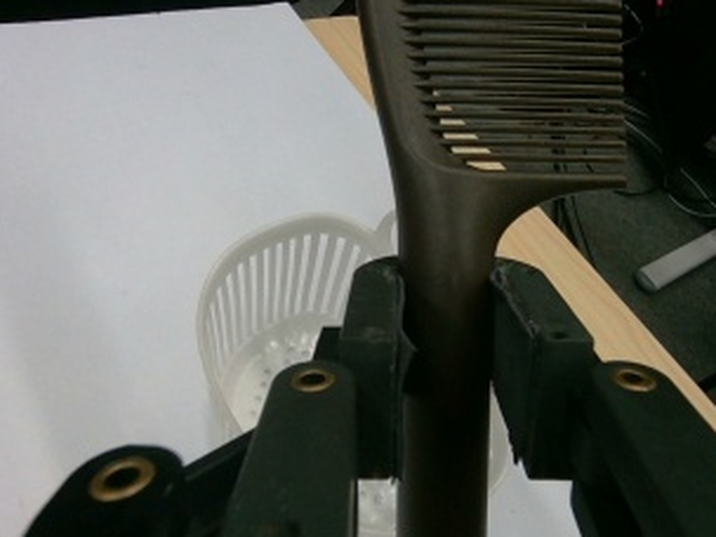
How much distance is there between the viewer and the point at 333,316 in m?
0.29

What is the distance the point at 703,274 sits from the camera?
1287 mm

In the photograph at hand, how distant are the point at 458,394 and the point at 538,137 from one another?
0.05 metres

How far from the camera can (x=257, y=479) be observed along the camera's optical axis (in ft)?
0.18

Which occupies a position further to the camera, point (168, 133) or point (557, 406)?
point (168, 133)

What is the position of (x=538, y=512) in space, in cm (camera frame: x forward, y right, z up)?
(26.7, 9.7, -13.1)

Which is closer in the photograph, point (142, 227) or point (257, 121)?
point (142, 227)

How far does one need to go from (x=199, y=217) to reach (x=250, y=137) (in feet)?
0.27

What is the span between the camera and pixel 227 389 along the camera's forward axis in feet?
0.89

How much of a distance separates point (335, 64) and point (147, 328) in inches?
11.24

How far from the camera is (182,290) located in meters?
0.30

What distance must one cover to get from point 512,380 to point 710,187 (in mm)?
1743

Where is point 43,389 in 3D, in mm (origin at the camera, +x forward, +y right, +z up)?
(260, -151, -59)

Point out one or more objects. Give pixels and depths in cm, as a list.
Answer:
- basket (267, 307): 26.5 cm
- dark brown comb (458, 166): 9.0 cm

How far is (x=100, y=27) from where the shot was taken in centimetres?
41.5

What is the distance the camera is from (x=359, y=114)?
0.42 m

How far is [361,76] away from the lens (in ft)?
1.50

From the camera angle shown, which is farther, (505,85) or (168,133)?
(168,133)
